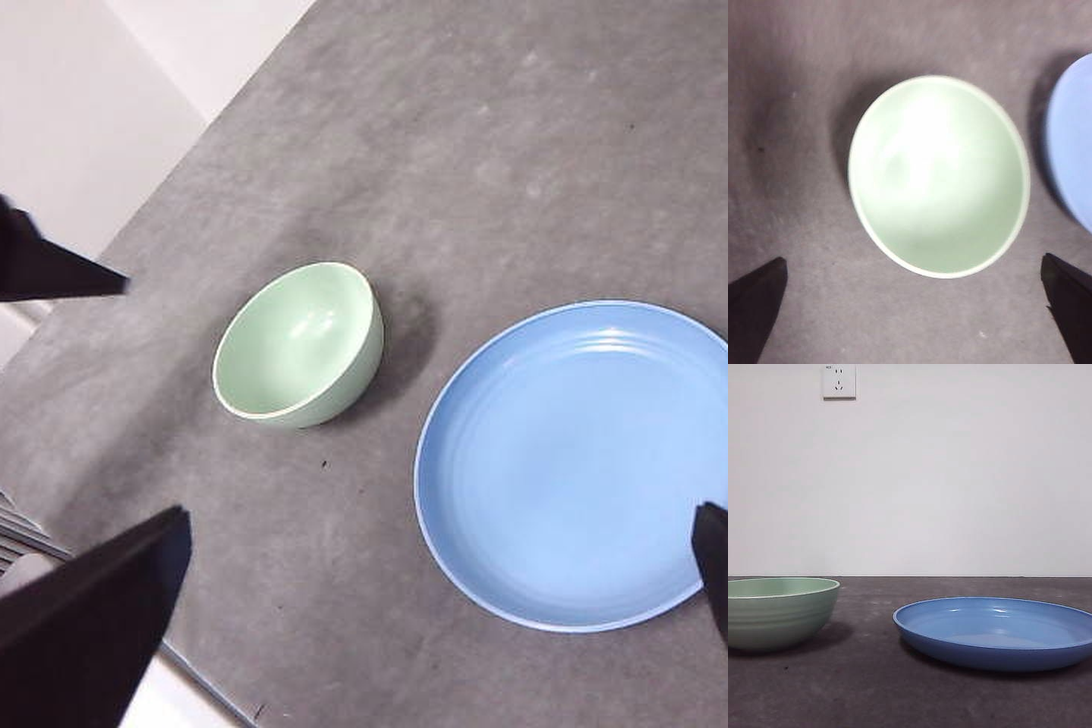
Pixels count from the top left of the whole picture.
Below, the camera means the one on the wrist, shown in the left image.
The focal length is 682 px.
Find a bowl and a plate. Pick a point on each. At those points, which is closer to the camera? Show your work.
Bowl: at (299, 345), depth ≈ 56.6 cm
Plate: at (593, 463), depth ≈ 39.5 cm
Comparison: 39.5 < 56.6
Closer: plate
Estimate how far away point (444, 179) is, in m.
0.608
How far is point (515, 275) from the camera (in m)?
0.508
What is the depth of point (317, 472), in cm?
48.5
